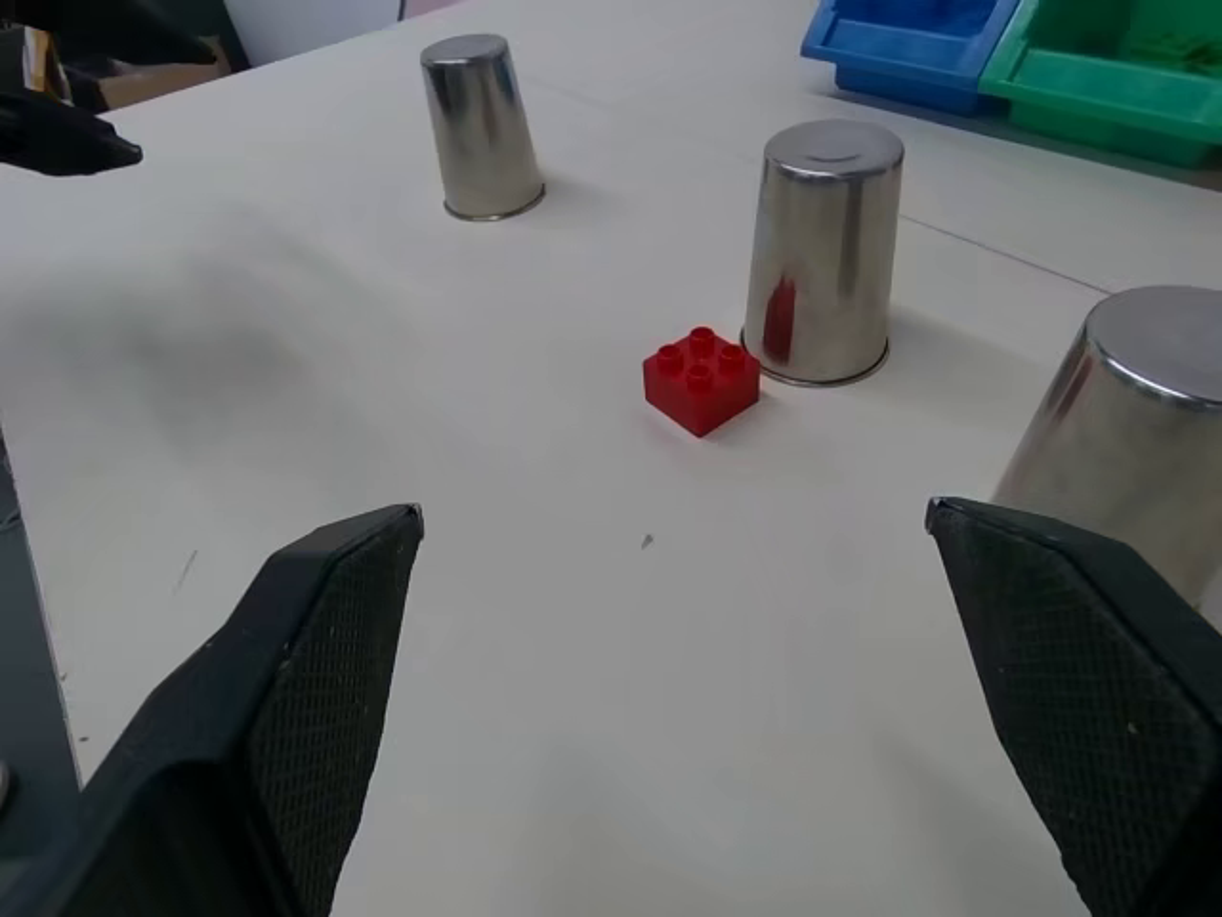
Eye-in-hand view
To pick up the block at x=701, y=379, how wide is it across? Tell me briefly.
40 mm wide.
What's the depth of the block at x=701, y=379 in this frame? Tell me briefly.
Roughly 267 mm from the viewpoint.
